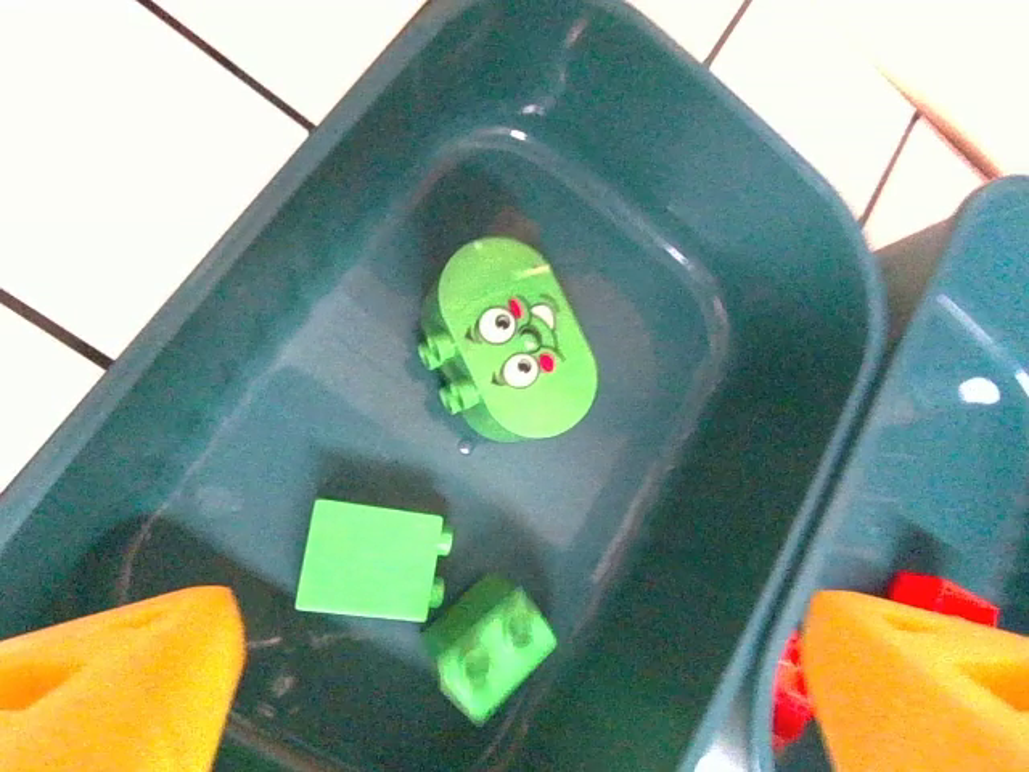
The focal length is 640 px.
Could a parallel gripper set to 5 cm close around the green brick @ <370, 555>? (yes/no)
yes
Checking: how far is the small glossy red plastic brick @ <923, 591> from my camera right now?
24.9 cm
